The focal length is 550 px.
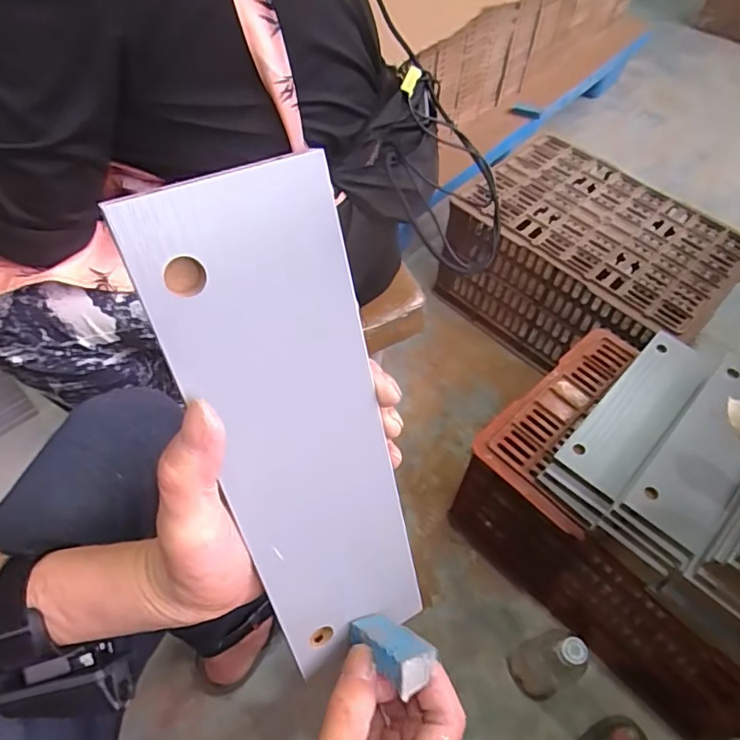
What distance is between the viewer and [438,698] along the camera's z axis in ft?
0.926

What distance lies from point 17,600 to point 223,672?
47.4 centimetres

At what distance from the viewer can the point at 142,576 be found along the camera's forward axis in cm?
26.6

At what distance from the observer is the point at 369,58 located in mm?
575

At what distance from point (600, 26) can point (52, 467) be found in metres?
1.519

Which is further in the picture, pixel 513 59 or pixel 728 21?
pixel 728 21

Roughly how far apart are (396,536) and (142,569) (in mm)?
129

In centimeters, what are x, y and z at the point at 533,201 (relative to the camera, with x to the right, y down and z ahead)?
(28.3, -29.0, 96.0)

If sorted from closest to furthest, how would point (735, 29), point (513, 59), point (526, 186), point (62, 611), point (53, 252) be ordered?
point (62, 611) < point (53, 252) < point (526, 186) < point (513, 59) < point (735, 29)

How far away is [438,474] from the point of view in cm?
92.0

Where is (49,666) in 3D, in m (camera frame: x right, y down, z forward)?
(-0.177, 0.164, 0.294)

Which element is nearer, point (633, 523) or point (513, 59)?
point (633, 523)

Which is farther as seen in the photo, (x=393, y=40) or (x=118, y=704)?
(x=393, y=40)

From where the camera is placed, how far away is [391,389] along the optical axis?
10.24 inches

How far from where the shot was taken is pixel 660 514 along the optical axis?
0.545m

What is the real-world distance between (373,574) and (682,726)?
2.255 ft

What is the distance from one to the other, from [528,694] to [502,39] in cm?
115.7

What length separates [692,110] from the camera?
147.2 centimetres

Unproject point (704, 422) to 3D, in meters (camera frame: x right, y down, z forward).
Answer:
(0.377, 0.060, 0.606)

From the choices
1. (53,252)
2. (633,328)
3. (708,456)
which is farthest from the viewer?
(633,328)

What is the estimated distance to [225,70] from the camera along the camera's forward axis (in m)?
0.479

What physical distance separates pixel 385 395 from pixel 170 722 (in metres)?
0.689

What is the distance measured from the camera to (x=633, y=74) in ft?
4.967
